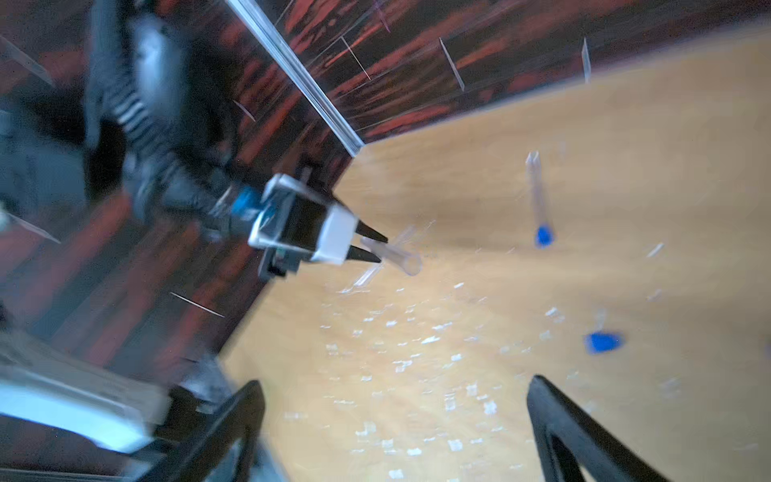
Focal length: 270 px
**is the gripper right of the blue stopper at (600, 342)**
No

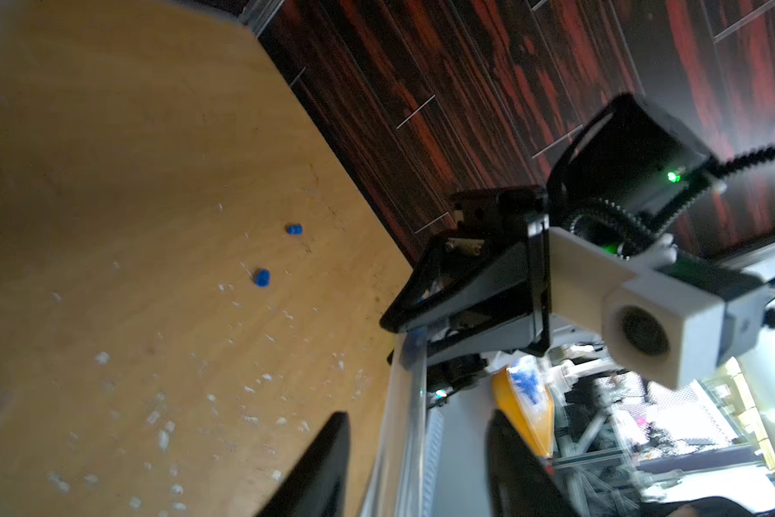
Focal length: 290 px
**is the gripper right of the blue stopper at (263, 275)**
Yes

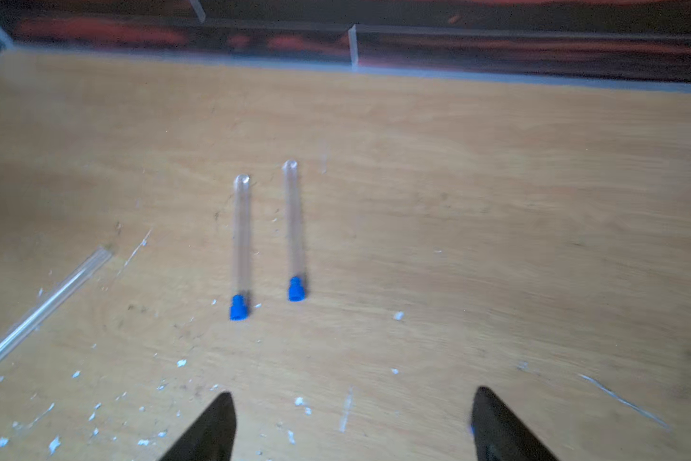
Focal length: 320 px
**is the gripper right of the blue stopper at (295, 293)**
Yes

